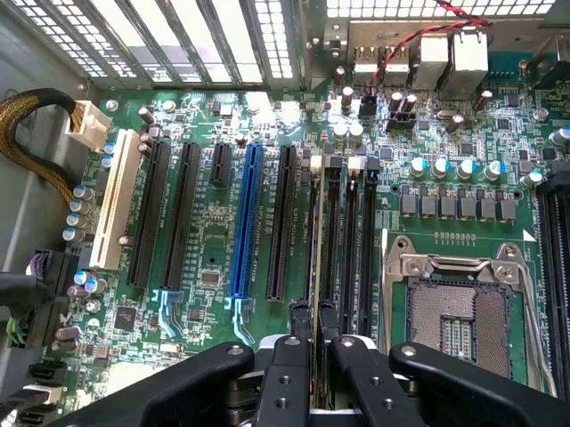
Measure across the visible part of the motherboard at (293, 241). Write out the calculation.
True size ≈ 27.3 cm
Edges: (69, 252), (539, 230)
Apparent size = √((539 - 69)² + (252 - 230)²) = 471 px
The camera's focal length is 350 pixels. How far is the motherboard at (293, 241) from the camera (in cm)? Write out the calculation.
Distance = focal length × true size / apparent size = 350 × 27.3 / 471 = 20.3 cm
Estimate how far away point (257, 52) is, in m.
0.194
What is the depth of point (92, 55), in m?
0.210
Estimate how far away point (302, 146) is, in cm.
21.6
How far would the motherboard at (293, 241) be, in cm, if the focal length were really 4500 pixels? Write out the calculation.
Distance = focal length × true size / apparent size = 4500 × 27.3 / 471 = 260.8 cm
